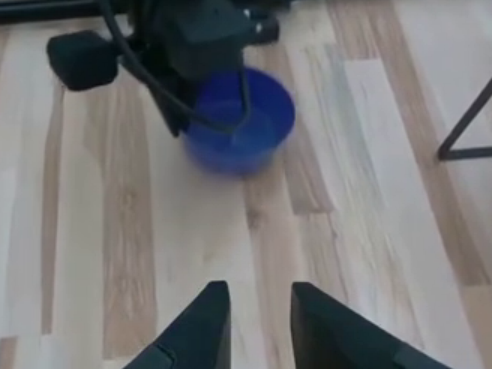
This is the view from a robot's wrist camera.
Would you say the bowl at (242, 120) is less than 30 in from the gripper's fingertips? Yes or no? Yes
